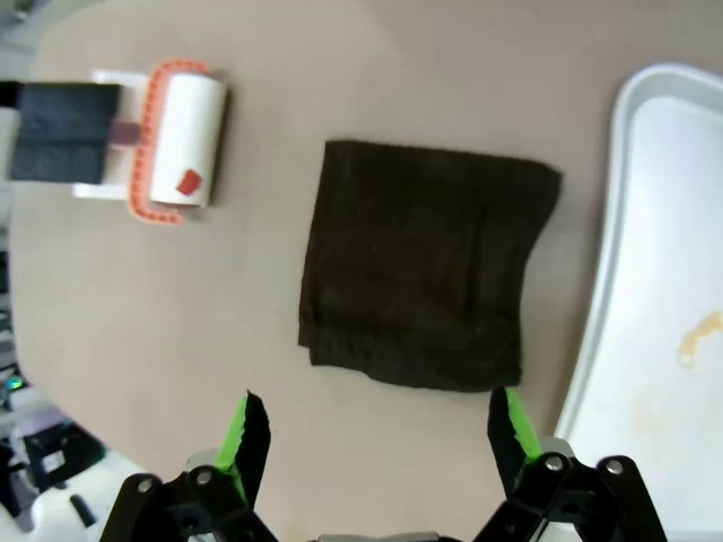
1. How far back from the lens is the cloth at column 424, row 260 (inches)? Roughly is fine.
11 inches or so.
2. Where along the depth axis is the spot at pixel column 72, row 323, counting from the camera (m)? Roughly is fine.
0.44 metres or so.
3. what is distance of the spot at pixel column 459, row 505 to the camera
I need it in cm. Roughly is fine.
It's 29 centimetres away.
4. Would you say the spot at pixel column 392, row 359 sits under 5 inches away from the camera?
No
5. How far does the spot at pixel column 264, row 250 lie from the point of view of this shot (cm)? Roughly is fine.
I'd say 32 centimetres.
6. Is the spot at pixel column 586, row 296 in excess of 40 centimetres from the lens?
No
